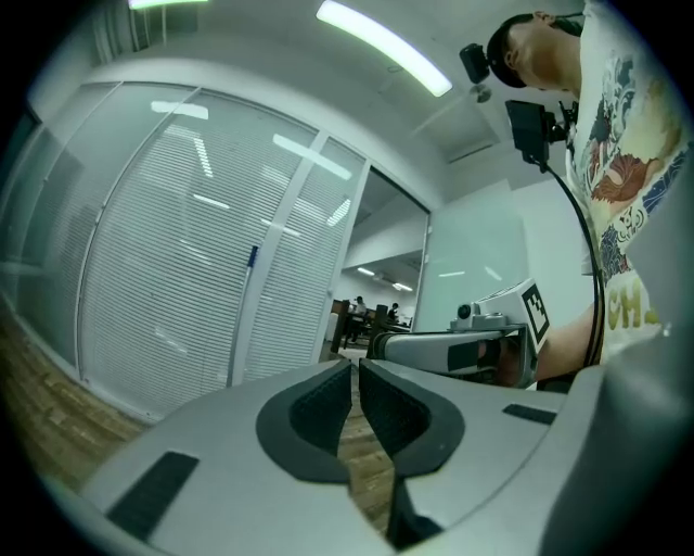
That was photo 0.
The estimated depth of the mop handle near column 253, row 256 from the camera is 83 cm.
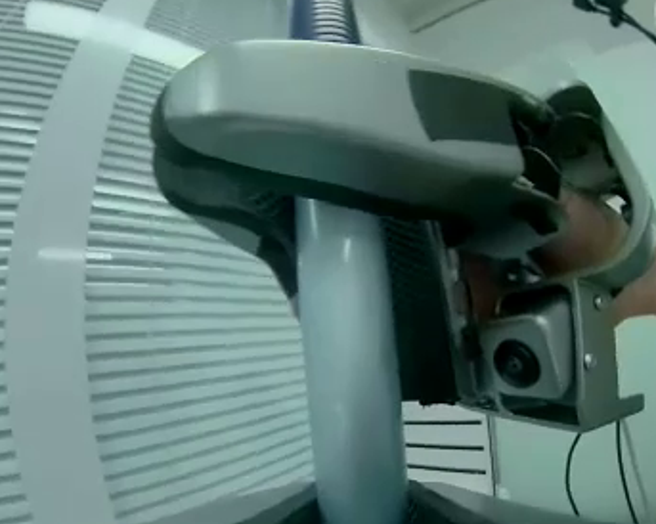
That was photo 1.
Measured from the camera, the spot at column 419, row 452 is 179 cm away.
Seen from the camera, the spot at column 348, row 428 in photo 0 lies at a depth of 123 cm.
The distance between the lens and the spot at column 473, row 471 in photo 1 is 116 cm.
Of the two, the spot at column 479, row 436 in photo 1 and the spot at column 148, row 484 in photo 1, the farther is the spot at column 479, row 436 in photo 1.
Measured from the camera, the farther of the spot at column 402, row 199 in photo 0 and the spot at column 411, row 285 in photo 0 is the spot at column 411, row 285 in photo 0.
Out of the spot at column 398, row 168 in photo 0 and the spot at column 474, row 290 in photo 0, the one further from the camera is the spot at column 398, row 168 in photo 0.
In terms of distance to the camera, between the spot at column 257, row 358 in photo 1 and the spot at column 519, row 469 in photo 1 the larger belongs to the spot at column 519, row 469 in photo 1.
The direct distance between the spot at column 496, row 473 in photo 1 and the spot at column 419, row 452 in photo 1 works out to 95 cm.
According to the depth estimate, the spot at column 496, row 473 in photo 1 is 97 cm from the camera.
